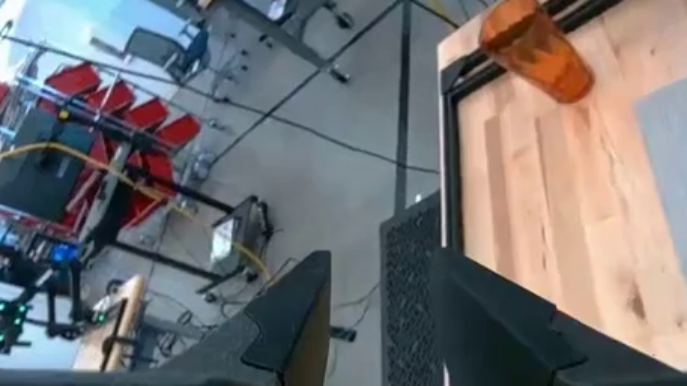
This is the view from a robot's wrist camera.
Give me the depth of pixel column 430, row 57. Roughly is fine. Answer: 2.5 metres
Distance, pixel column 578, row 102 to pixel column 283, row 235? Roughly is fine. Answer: 2.5 metres
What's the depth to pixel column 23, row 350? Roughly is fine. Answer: 2.8 metres
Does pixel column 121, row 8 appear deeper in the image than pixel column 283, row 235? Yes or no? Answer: yes
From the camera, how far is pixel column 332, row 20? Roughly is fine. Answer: 3.8 metres
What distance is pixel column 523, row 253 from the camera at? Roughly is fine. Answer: 0.6 metres
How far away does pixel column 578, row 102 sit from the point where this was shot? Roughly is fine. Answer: 0.7 metres
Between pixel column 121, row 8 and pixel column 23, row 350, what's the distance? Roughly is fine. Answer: 3.3 metres
